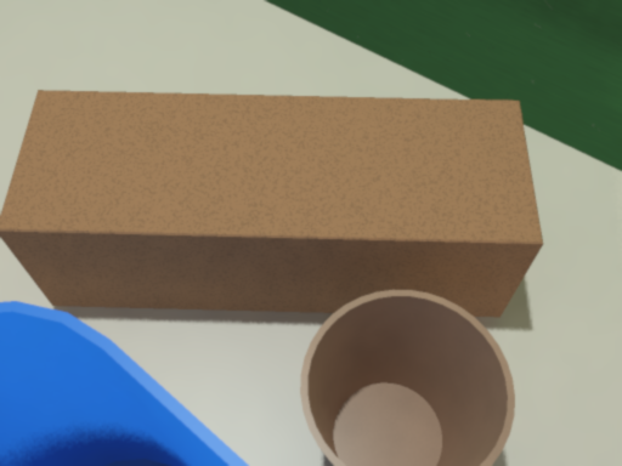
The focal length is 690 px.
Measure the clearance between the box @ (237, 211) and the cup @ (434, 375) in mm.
24 millimetres
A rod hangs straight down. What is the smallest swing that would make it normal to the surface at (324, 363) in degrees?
81 deg
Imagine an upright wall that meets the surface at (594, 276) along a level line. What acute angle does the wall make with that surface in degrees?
90 deg
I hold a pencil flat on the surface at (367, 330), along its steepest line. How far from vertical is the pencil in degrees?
9 deg
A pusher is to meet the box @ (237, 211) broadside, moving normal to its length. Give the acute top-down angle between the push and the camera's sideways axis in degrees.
89 deg
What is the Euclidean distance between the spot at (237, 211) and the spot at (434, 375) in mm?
124 millimetres
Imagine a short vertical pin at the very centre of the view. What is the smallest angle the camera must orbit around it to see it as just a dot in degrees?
31 deg
